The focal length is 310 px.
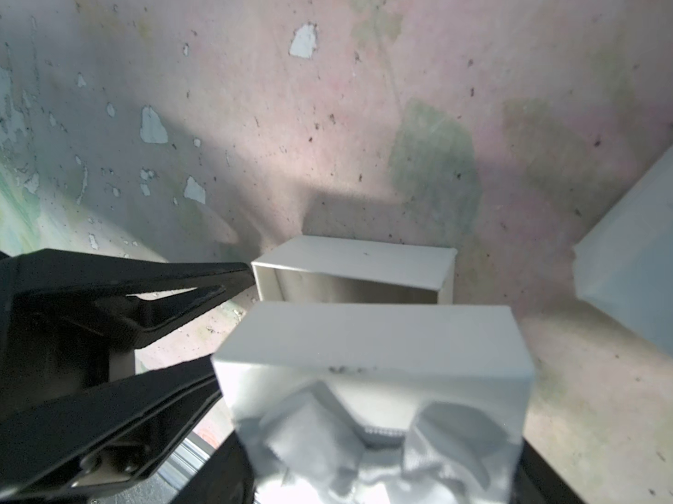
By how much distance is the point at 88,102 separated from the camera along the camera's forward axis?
18.9 cm

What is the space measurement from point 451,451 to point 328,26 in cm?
12.4

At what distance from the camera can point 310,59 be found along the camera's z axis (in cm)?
11.6

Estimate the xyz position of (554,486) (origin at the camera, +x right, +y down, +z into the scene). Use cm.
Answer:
(4.7, 4.7, 6.3)

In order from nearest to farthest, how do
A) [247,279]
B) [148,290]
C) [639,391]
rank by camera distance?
[639,391]
[148,290]
[247,279]

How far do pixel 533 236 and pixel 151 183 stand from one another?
0.195 m

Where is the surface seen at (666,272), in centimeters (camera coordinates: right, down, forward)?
(6.8, 0.4, 5.8)

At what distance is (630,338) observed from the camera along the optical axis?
9.4 centimetres

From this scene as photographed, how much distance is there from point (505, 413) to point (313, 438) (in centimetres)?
4.1

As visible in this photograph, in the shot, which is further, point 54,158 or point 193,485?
point 54,158

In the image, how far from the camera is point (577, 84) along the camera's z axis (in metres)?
0.081

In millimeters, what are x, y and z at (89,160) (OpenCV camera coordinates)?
(-152, -53, 209)

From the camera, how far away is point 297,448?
0.071 meters

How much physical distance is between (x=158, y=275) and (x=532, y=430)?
0.169 m

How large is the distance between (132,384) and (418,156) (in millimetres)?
124

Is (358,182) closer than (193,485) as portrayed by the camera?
No

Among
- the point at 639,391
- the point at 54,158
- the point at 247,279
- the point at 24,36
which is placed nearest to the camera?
the point at 639,391

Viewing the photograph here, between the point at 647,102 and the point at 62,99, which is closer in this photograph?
the point at 647,102

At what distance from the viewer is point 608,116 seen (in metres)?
0.080

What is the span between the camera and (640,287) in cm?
6.1

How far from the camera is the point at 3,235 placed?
324 millimetres

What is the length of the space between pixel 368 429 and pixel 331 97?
0.339ft

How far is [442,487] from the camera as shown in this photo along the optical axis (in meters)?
0.064
